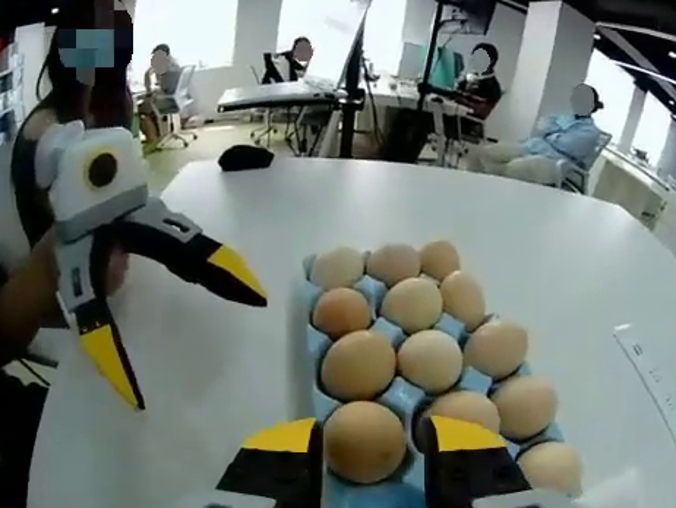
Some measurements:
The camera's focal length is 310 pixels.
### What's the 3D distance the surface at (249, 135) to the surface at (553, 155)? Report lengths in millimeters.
Best guess: 3248 mm.

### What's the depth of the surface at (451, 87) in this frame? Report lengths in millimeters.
I'd say 1456 mm.

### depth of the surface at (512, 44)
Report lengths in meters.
Roughly 3.376 m from the viewpoint.

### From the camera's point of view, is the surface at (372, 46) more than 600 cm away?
No

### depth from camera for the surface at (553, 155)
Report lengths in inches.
58.8 in from the camera.

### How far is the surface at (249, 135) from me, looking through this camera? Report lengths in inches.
I'd estimate 138.0 in.

